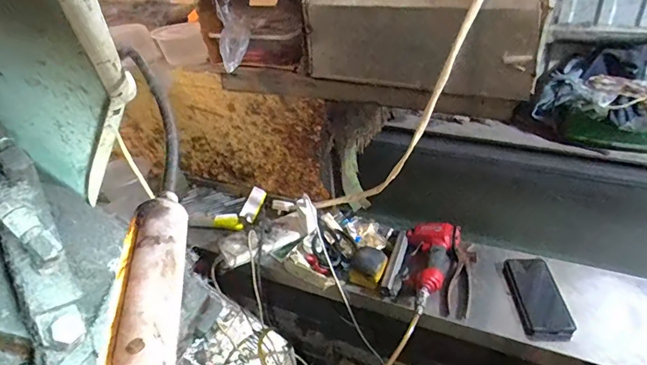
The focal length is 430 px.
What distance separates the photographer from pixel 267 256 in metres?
1.009

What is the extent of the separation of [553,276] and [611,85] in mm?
666

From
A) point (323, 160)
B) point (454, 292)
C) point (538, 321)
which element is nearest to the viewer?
point (538, 321)

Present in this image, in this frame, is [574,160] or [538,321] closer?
[538,321]

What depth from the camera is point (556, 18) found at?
4.216ft

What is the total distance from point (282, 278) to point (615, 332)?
66.3 centimetres

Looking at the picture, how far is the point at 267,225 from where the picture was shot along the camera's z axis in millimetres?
1048

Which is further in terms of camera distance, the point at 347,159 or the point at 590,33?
the point at 590,33

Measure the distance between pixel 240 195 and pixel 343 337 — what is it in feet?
2.110

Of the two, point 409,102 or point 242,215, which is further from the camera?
point 242,215

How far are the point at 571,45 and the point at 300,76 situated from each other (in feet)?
2.893

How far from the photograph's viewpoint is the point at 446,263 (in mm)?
932

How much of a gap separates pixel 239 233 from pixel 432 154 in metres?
0.691

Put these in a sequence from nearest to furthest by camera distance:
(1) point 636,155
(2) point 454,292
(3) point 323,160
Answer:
(2) point 454,292 → (3) point 323,160 → (1) point 636,155

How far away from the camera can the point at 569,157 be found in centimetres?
127.1

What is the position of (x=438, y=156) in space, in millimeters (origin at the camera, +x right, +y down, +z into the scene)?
(370, -83, 1379)

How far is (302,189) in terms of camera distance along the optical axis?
110.9 cm

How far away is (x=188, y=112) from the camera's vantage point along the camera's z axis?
1.092 metres

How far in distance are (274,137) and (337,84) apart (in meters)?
0.227

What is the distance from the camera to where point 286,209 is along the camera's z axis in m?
1.121

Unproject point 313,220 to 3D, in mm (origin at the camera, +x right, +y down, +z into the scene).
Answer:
(-23, 86, 993)

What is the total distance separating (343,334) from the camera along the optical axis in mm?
1478

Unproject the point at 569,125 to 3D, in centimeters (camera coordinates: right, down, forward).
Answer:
(73.1, -16.9, 127.6)
